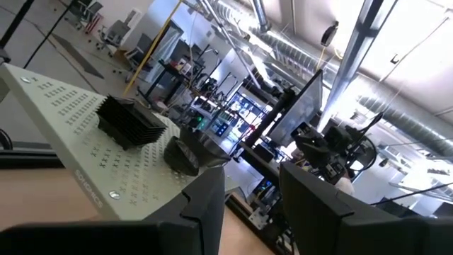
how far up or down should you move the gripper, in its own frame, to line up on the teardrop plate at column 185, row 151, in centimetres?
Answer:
down 8.9
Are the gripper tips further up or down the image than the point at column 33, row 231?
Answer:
up
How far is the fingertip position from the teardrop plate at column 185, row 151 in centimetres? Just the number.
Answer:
23.7
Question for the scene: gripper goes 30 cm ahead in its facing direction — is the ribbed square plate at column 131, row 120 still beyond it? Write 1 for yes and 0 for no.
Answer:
0
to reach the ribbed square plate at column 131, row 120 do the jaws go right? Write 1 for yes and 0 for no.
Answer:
0
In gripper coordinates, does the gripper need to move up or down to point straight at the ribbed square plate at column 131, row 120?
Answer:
down
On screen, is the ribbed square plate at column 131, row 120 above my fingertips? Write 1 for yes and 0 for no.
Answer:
1
